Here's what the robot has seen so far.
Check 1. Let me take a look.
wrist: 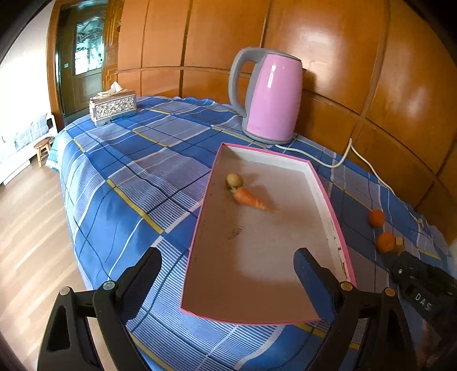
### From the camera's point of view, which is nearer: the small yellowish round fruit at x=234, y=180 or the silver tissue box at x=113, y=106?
small yellowish round fruit

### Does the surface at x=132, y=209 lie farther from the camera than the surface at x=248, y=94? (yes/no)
No

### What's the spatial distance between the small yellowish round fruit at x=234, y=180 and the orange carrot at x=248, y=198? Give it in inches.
1.4

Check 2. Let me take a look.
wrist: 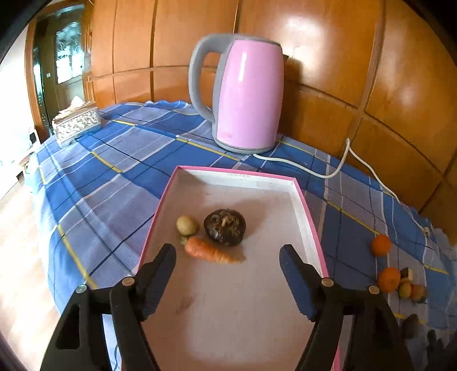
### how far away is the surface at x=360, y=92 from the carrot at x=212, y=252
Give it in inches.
19.0

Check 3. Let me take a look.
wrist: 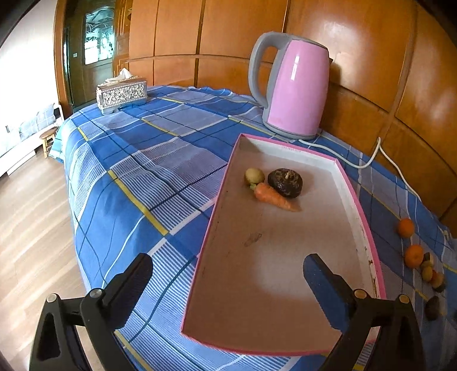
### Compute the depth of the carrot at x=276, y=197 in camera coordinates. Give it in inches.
8.2

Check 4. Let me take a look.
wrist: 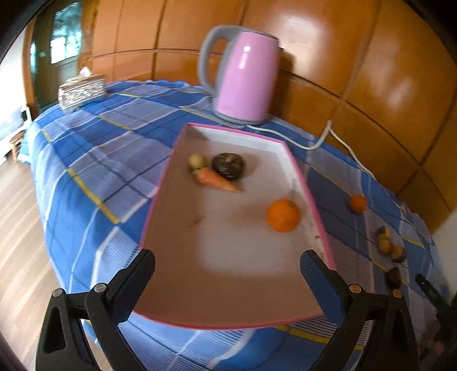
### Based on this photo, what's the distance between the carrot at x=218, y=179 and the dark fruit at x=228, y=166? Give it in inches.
1.0

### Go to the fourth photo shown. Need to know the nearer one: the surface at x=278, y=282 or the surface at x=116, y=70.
surface at x=278, y=282

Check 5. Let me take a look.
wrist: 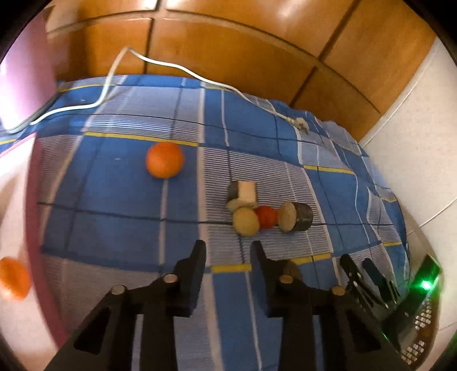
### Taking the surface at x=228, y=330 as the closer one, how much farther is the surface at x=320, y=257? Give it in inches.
2.8

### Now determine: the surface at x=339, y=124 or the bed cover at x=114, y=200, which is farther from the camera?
surface at x=339, y=124

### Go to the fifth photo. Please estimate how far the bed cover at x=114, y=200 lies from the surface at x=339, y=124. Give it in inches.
24.9

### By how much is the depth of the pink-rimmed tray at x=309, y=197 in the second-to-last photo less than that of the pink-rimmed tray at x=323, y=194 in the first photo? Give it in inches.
1.5

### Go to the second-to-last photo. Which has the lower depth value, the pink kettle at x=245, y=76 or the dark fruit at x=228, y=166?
dark fruit

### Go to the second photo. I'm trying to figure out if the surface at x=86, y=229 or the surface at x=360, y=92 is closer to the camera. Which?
surface at x=86, y=229

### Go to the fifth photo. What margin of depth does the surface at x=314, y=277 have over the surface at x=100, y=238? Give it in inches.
1.9

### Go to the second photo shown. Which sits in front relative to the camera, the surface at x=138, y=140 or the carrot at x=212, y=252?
carrot at x=212, y=252

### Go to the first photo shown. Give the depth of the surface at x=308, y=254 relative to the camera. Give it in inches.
3.9

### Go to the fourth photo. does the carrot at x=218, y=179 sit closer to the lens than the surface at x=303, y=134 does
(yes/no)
Yes

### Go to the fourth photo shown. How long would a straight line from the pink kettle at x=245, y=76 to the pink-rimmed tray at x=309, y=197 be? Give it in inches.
11.1

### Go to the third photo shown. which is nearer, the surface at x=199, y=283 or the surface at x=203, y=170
surface at x=199, y=283

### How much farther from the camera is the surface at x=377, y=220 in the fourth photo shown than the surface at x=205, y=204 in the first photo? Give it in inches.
2.7

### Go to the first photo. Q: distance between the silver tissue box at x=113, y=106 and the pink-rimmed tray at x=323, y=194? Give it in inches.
24.8

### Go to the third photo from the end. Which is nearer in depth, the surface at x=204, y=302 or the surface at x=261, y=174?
surface at x=204, y=302

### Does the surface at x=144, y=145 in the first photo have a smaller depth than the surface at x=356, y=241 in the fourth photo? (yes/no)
No

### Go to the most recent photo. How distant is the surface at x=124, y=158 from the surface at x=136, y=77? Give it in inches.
9.1

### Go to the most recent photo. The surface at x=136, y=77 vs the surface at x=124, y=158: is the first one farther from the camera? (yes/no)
Yes

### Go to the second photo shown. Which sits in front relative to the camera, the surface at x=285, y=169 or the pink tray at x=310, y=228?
pink tray at x=310, y=228

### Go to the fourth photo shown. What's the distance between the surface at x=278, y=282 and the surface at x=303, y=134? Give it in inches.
16.9

